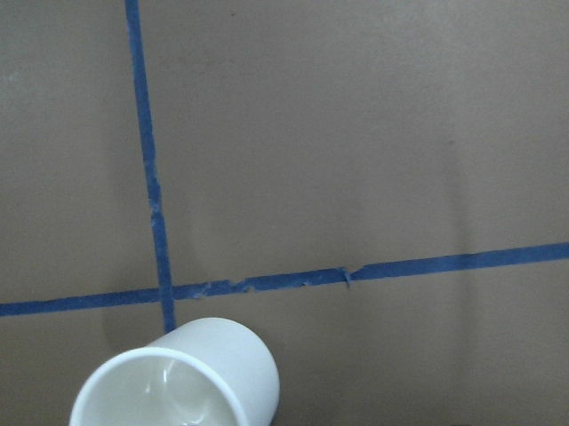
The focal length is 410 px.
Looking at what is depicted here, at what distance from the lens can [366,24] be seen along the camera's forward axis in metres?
0.265

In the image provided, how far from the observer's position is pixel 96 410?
0.211 meters

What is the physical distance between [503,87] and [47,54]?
1.039ft

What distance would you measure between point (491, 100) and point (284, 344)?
20.3 centimetres

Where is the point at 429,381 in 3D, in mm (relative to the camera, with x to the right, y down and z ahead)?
(90, 106, 256)

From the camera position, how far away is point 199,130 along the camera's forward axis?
284 millimetres

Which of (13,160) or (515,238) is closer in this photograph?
(515,238)

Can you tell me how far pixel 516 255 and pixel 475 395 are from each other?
0.090m

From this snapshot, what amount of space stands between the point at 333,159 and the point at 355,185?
0.022 meters

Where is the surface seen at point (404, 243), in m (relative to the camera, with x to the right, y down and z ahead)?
(0.075, 0.020, 0.260)

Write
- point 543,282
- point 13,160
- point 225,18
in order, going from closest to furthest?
point 543,282, point 225,18, point 13,160

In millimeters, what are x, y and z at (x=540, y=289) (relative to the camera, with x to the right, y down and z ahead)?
(153, 47, 246)

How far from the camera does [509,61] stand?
0.822 ft

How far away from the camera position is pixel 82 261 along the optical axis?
29.7cm

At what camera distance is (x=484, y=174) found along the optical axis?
252 mm

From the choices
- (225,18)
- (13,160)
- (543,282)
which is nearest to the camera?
(543,282)

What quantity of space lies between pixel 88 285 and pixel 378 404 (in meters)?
0.216

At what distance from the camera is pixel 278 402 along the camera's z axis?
10.71 inches

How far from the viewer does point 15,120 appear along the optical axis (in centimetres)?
30.8

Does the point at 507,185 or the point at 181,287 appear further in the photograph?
the point at 181,287

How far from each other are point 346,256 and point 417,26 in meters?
0.154

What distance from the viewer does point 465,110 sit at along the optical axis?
0.254 metres

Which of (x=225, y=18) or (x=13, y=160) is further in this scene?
(x=13, y=160)
